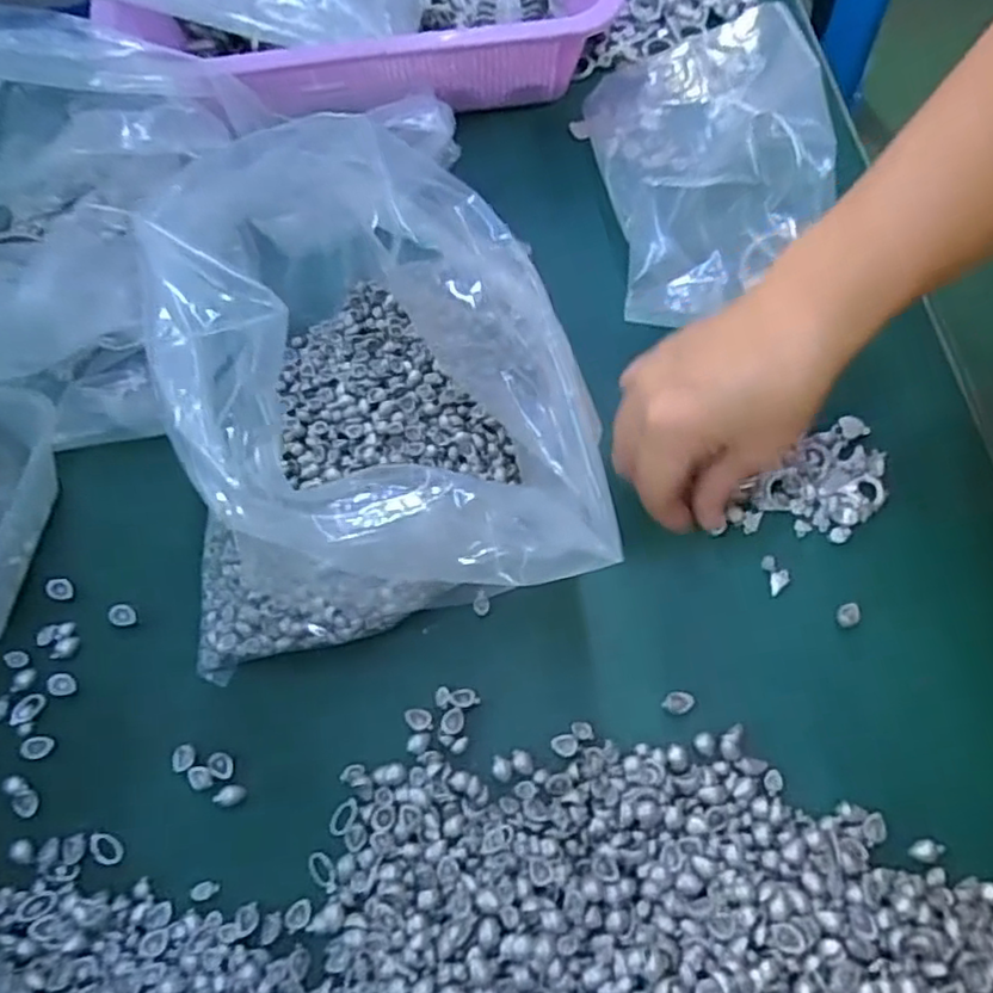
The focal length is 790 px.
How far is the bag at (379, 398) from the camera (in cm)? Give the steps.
Opposite edges: (253, 131), (401, 621)
Real size ≈ 23.8 cm
Apparent size = √((401 − 253)² + (621 − 131)²) = 512 px
Distance from the camera = focal length × real size ÷ apparent size = 790 × 23.8 ÷ 512 = 36.7 cm
